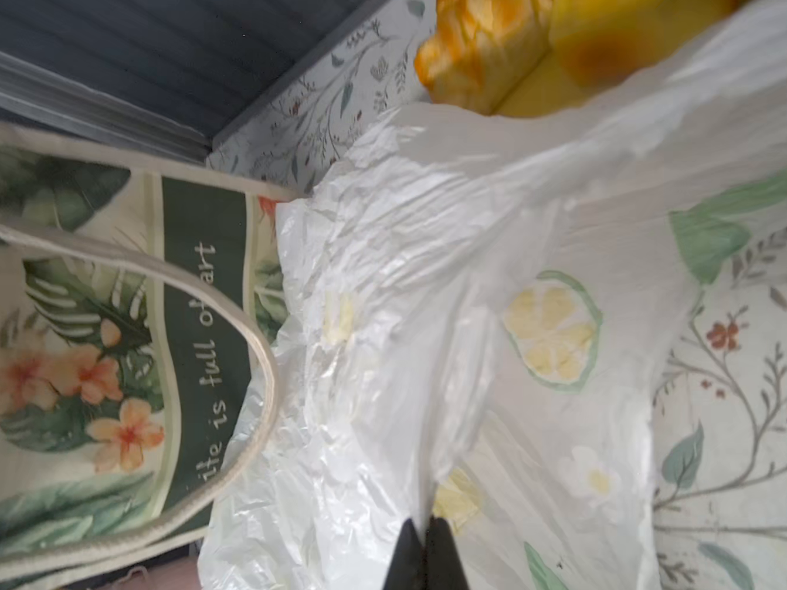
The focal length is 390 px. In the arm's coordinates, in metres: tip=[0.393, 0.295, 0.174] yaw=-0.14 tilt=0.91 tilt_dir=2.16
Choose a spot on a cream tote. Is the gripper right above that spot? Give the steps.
Cream tote: at (68, 351)
Spot straight below the gripper: (608, 456)
Error right in the picture ~ -0.239 m
Error up in the picture ~ 0.053 m
Picture right, in the arm's axes = (cos(yaw), sin(yaw)) = (cos(-0.14), sin(-0.14)) = (0.990, -0.140)
Picture up, in the arm's axes = (-sin(yaw), cos(yaw)) = (0.140, 0.990)
Move = error right * picture right + error up * picture up = -0.239 * (0.990, -0.140) + 0.053 * (0.140, 0.990) = (-0.229, 0.086) m
Goal = tip + move = (0.393, 0.295) + (-0.229, 0.086) = (0.164, 0.381) m
Distance to move = sqrt((-0.229)**2 + 0.086**2) = 0.245 m
Lined up (within 0.02 m)? 0.245 >= 0.02, so no
